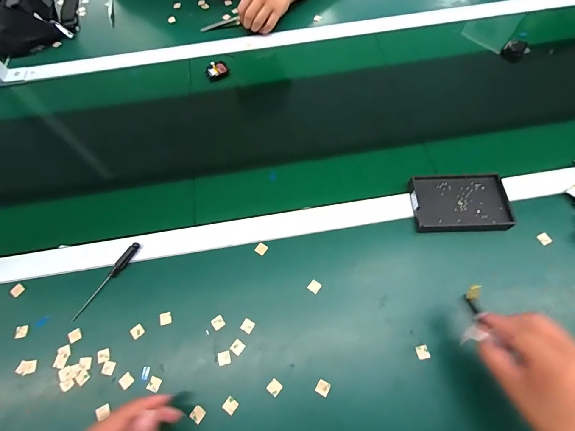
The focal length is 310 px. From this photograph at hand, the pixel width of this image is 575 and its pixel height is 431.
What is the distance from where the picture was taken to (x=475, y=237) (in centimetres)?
46.8

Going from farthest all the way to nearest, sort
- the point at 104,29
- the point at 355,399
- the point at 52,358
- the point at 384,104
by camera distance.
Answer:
the point at 104,29 > the point at 384,104 > the point at 52,358 > the point at 355,399

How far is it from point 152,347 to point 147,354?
1.0 centimetres

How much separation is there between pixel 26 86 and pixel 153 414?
0.734 m

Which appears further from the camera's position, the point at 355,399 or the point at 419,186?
the point at 419,186

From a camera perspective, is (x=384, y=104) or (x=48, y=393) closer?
(x=48, y=393)

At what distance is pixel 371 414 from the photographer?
0.373 metres

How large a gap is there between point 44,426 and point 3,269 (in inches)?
9.60

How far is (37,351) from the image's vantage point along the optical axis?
0.424 m

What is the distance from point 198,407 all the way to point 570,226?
593mm

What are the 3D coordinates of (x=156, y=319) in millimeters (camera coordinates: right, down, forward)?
(-185, 147, 435)

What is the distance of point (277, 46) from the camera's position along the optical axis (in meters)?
0.685

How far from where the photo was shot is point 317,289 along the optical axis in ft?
1.449

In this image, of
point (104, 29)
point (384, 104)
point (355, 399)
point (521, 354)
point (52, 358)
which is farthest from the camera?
point (104, 29)

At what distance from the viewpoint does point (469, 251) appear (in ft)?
1.518

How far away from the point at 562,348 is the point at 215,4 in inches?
35.39

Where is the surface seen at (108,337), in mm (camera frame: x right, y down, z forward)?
(-248, 169, 427)

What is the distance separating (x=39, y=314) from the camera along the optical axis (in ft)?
1.464

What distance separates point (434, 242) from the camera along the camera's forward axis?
1.532 ft

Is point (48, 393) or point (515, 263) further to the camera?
point (515, 263)

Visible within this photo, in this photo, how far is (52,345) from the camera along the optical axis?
1.398ft

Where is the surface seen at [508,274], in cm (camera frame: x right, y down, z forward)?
(32.2, 8.5, 44.8)

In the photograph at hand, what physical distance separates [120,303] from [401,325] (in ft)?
1.309
